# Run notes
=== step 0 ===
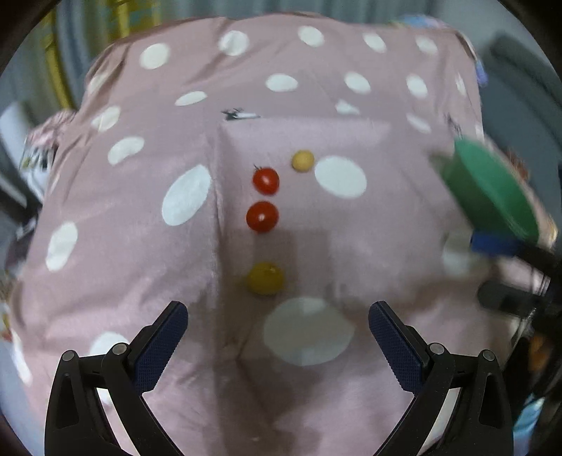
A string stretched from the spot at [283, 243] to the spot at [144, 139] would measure 30 cm.
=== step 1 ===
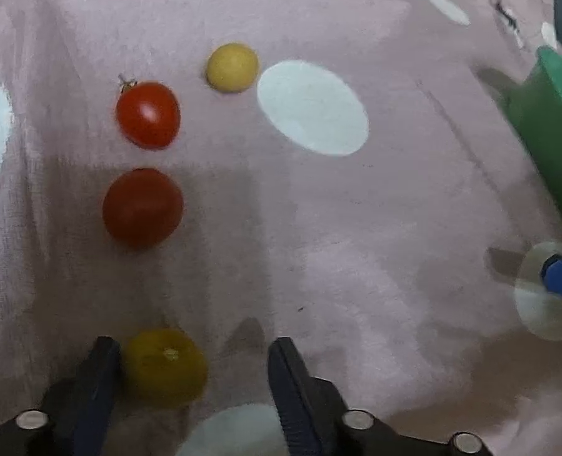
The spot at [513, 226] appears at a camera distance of 20 cm.
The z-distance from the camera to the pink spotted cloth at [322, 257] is 17 cm.
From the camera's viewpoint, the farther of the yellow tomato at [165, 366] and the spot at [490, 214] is the spot at [490, 214].
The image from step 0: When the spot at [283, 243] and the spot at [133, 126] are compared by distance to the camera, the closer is the spot at [283, 243].
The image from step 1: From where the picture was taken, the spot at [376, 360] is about 15 cm away.
